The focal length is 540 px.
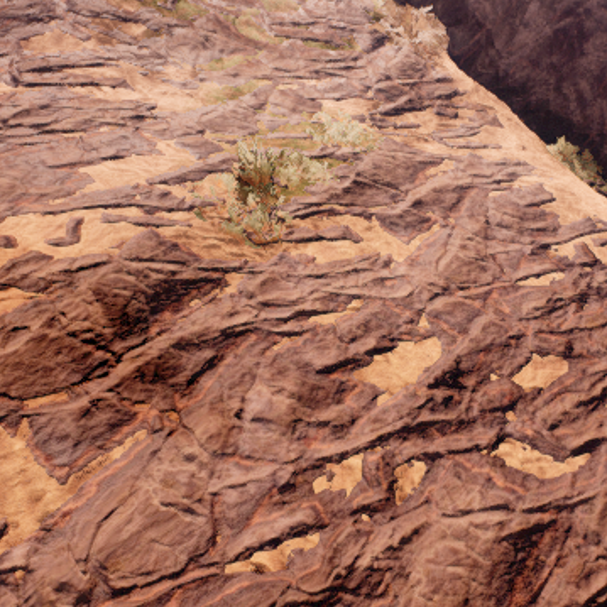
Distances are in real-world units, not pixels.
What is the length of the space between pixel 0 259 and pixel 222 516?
248 centimetres

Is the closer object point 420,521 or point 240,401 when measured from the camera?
point 420,521

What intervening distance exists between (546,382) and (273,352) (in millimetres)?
2188

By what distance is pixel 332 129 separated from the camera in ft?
21.1

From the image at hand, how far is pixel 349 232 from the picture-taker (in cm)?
514

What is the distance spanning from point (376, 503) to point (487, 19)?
1032cm

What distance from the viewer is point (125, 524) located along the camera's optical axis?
3.28 metres

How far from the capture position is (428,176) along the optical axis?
606cm

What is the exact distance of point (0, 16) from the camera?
6.42 meters

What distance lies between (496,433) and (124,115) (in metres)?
4.72

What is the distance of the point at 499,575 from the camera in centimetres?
319

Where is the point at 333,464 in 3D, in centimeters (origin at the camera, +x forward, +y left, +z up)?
(362, -22, -108)

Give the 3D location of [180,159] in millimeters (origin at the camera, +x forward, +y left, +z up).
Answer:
(5449, 1134, 1370)

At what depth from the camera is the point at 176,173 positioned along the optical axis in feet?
17.4

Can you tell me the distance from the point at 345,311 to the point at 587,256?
9.07 ft

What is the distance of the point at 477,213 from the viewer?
5655mm

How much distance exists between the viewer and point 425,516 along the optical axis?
341 centimetres

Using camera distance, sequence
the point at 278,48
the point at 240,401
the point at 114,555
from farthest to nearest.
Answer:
the point at 278,48
the point at 240,401
the point at 114,555

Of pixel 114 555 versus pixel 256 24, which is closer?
pixel 114 555

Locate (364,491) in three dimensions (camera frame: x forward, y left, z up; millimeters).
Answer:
(3489, -411, -1226)

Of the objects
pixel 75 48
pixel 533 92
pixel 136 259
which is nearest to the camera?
pixel 136 259

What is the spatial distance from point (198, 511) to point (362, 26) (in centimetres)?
763
